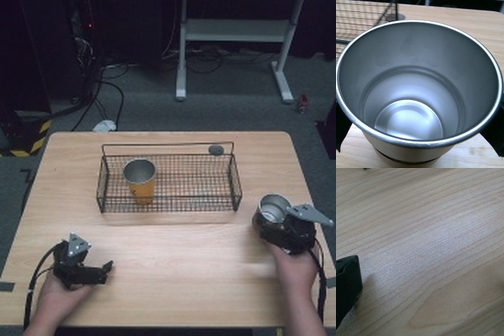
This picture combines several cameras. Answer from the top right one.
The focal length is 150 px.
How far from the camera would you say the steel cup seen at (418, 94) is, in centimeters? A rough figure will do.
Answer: 13 centimeters
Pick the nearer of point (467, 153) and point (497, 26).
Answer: Point (467, 153)
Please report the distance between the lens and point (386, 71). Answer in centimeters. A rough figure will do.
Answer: 10 centimeters
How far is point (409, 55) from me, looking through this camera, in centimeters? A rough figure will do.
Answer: 10 centimeters
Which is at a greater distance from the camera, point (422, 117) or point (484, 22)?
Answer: Point (484, 22)
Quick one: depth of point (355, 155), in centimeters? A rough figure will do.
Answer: 15 centimeters
